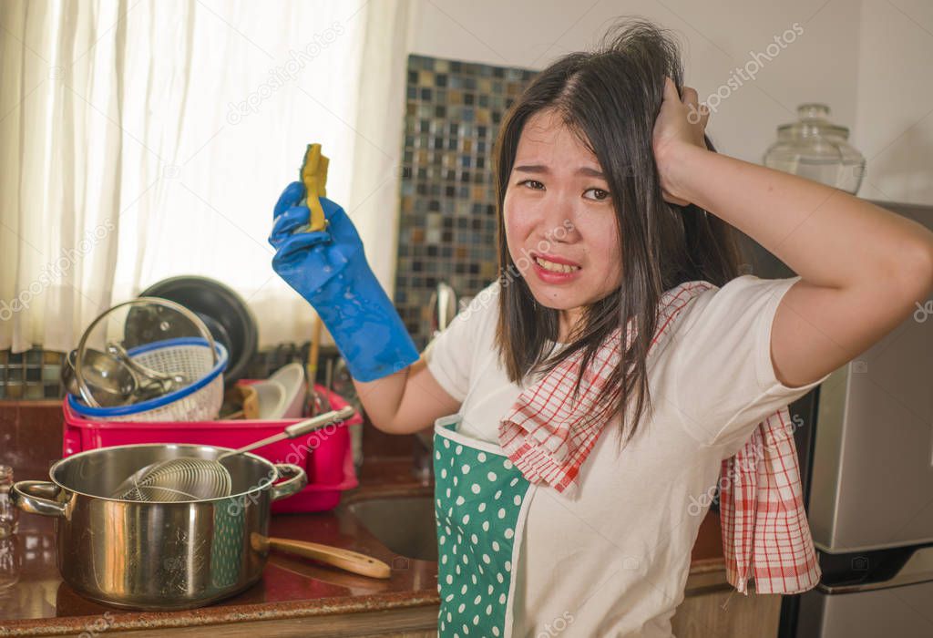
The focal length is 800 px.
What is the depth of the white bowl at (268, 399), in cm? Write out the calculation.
Opposite edges: (268, 379), (268, 419)
True size ≈ 7.2 cm
Size in the image = 419 − 379 = 40 px
Distance = focal length × true size ÷ size in the image = 800 × 7.2 ÷ 40 = 144.0 cm
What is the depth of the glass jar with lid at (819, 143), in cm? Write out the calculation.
Opposite edges: (769, 146), (864, 176)
True size ≈ 19.5 cm
Size in the image = √((864 − 769)² + (176 − 146)²) = 100 px
Distance = focal length × true size ÷ size in the image = 800 × 19.5 ÷ 100 = 156.0 cm
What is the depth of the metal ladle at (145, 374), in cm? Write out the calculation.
Opposite edges: (108, 345), (187, 384)
True size ≈ 14.3 cm
Size in the image = √((187 − 108)² + (384 − 345)²) = 88 px
Distance = focal length × true size ÷ size in the image = 800 × 14.3 ÷ 88 = 130.0 cm
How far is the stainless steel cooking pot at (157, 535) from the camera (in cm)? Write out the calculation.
Opposite edges: (13, 487), (305, 487)
True size ≈ 34.5 cm
Size in the image = 305 − 13 = 292 px
Distance = focal length × true size ÷ size in the image = 800 × 34.5 ÷ 292 = 94.5 cm
